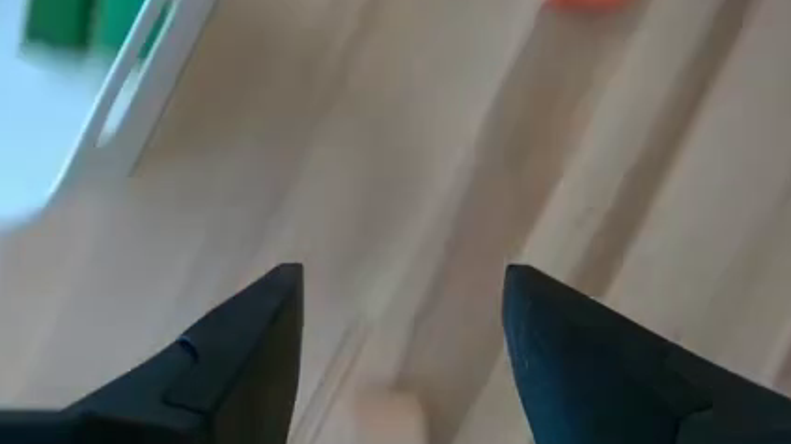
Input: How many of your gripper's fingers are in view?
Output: Two fingers
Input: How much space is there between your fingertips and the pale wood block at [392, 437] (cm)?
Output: 19.2cm, roughly.
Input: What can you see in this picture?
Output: A blurry close view of a striped wooden surface, with a pale container holding something green at the top left, a bit of something red-orange at the top edge, a small pale block-like thing at the bottom, and your dark gripper reaching in from below.
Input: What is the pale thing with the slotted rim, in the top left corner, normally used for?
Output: It is a tray or basket, normally used for holding and carrying things.
